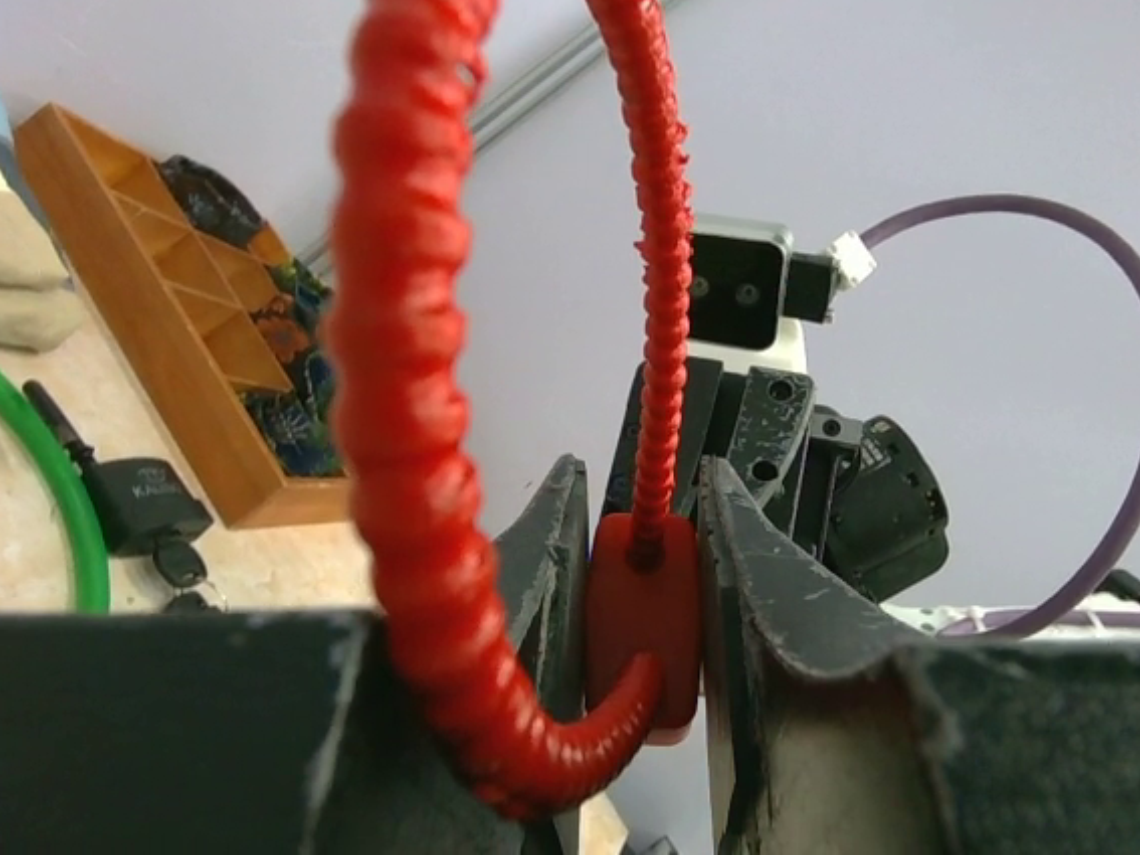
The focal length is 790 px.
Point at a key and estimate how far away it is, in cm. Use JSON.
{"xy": [179, 564], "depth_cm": 41.5}
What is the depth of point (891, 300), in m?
0.805
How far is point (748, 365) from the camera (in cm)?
28.3
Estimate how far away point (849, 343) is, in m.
0.804
